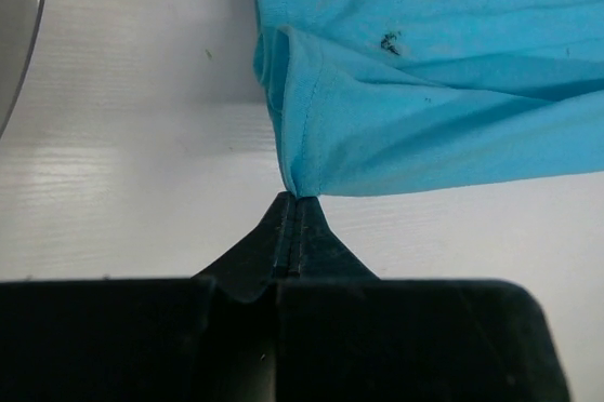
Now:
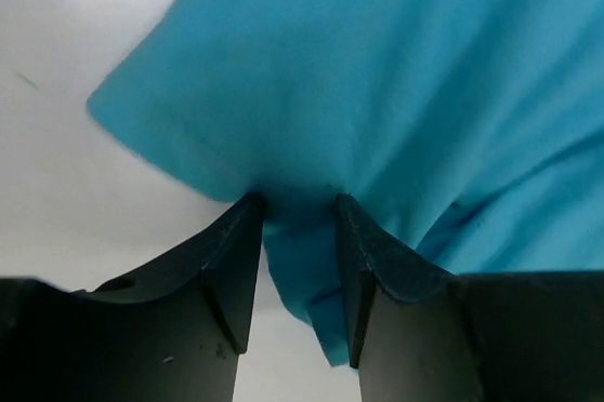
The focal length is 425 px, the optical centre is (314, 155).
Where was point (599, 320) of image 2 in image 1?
on the gripper
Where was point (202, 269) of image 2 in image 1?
on the gripper
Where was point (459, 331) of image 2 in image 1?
on the gripper
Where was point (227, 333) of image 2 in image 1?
on the gripper
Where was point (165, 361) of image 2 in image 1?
on the gripper
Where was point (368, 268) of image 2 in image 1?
on the gripper
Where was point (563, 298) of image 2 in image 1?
on the gripper
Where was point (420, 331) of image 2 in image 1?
on the gripper
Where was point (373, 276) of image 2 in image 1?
on the gripper
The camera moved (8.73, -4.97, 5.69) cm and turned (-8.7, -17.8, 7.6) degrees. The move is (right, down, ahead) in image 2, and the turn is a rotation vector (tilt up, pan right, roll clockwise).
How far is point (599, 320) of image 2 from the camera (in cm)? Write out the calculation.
In image 1: it moves with the camera, so can't triangulate
Depth by eye ≈ 3.2 cm
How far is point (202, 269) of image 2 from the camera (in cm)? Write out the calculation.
In image 1: it moves with the camera, so can't triangulate
Depth by eye ≈ 8.2 cm
